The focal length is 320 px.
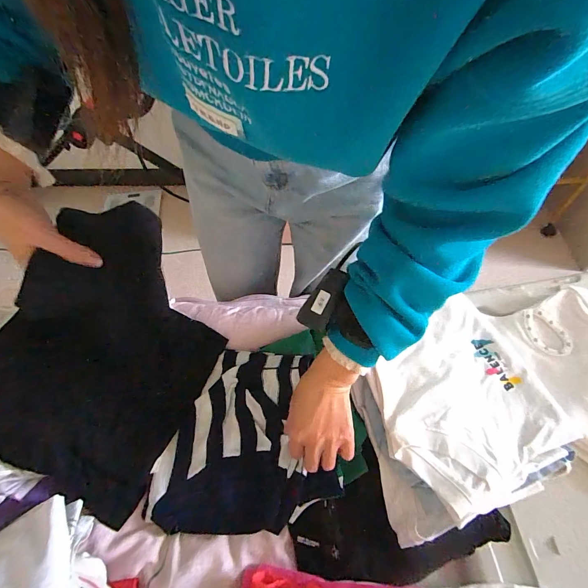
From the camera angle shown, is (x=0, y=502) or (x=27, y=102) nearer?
(x=27, y=102)

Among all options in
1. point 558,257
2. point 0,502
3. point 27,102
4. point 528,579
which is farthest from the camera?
point 558,257

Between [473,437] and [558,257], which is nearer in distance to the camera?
[473,437]

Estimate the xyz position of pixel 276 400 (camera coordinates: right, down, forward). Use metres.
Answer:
(-0.024, 0.147, 0.432)

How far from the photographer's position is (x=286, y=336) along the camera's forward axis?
481 mm

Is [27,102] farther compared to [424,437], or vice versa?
[424,437]

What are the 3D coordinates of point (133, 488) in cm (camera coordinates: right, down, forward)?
(-21.0, 25.6, 40.7)

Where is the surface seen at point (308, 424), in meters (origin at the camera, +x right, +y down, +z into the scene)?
(0.016, 0.146, 0.349)

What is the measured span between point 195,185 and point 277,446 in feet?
1.244

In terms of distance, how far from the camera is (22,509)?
36.7cm

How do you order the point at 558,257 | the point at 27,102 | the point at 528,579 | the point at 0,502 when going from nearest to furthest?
the point at 27,102
the point at 528,579
the point at 0,502
the point at 558,257

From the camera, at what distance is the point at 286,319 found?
0.508 meters

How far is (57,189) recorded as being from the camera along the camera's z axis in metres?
0.364

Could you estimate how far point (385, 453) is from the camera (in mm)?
391

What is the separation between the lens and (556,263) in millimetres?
1306

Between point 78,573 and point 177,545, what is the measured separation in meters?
0.101

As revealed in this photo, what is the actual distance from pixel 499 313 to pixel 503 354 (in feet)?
0.375

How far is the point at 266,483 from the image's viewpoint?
38.9cm

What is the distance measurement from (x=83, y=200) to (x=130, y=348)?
0.198 meters

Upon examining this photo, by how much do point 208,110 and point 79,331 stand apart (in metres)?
0.343

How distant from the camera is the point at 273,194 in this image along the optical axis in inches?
18.16

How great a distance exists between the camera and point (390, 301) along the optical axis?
0.958 ft

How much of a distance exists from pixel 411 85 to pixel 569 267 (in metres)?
1.477
